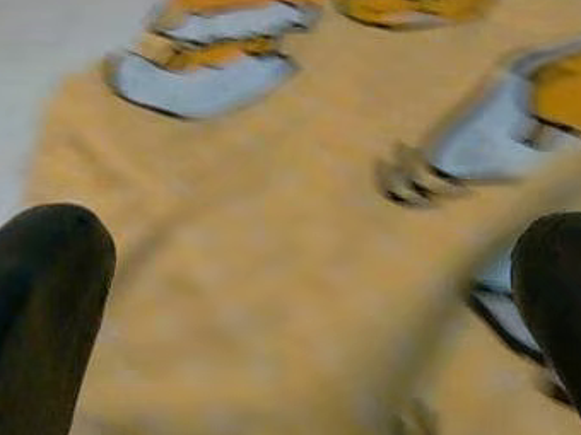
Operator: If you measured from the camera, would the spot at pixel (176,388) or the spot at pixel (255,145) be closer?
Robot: The spot at pixel (176,388)
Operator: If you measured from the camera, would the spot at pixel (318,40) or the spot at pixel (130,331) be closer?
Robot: The spot at pixel (130,331)
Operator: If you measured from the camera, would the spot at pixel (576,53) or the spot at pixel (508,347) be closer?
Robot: The spot at pixel (508,347)
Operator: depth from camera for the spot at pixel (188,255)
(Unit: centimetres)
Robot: 32.9 centimeters
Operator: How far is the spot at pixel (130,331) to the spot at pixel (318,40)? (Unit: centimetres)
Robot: 30.7 centimeters
